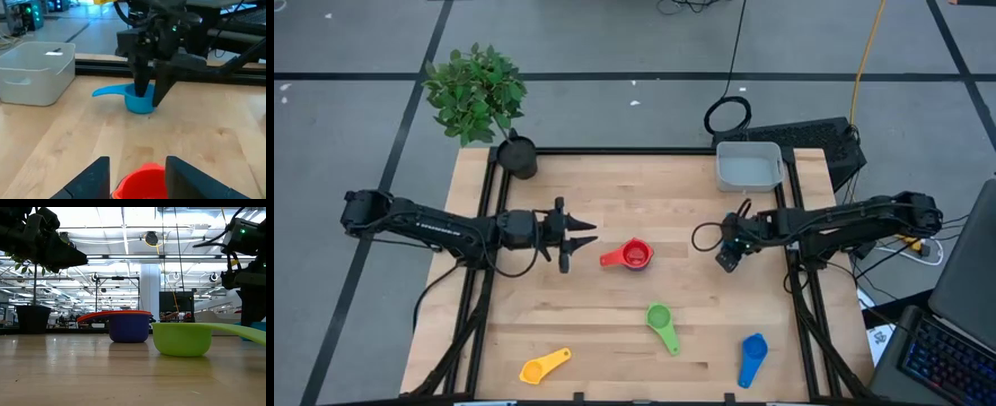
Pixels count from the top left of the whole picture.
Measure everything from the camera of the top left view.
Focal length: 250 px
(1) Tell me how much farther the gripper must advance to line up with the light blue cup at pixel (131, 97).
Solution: That'd be 14.8 inches.
